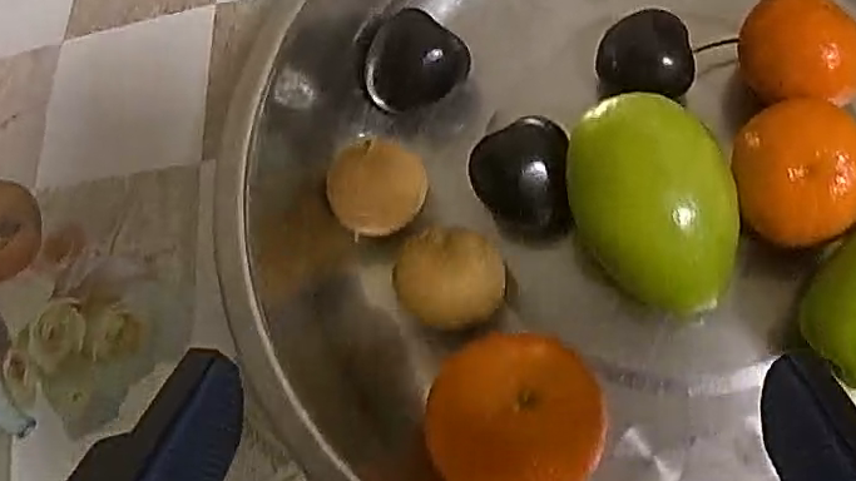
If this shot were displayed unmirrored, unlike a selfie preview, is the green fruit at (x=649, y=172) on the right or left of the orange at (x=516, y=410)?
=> right
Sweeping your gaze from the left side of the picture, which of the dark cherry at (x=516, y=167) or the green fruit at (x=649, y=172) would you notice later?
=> the green fruit
